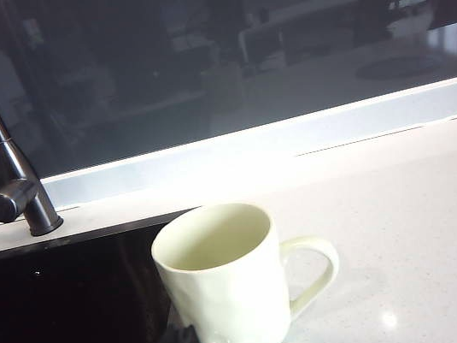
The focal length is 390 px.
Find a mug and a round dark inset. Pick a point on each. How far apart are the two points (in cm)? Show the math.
Mug: pixel (219, 256), depth ≈ 31.4 cm
Round dark inset: pixel (401, 67), depth ≈ 56.7 cm
Difference across the image ≈ 35.2 cm
Depth difference = 56.7 - 31.4 = 25.3 cm
Distance = sqrt(difference across the image^2 + depth difference^2) = sqrt(35.2^2 + 25.3^2) = 43.3 cm
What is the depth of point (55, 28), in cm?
53.5
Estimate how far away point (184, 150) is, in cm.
59.3
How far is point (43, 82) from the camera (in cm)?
56.7
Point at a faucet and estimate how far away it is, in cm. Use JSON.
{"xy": [23, 195], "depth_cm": 52.5}
